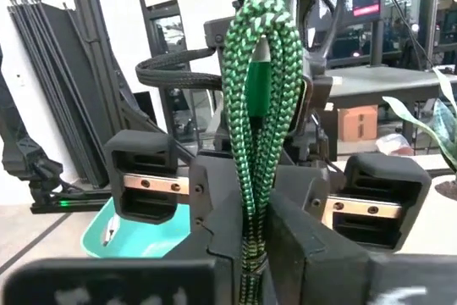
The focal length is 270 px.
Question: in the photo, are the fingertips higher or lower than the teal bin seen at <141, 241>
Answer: In the photo, the fingertips appear higher than the teal bin seen at <141, 241>.

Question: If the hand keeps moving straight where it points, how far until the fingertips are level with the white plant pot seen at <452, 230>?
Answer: That'd be 21.3 cm.

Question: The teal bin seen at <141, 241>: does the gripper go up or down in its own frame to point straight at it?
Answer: Move down.

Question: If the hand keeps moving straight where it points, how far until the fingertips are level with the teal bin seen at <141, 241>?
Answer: That'd be 24.6 cm.

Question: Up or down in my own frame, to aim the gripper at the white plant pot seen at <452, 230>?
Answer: Move down.

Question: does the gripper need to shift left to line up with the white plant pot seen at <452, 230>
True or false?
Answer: false

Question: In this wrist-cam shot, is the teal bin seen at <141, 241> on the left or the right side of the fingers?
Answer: From what I can see, left.

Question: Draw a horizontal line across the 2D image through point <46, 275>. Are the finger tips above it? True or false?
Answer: True.

